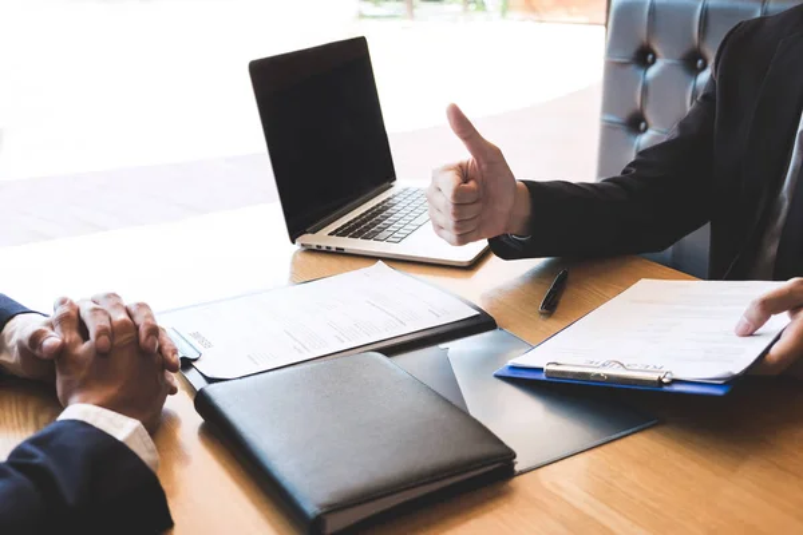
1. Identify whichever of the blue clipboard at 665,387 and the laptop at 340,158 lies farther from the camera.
the laptop
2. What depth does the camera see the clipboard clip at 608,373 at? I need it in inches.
roughly 42.6 inches
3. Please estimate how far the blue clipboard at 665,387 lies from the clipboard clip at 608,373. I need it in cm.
roughly 5.2 centimetres
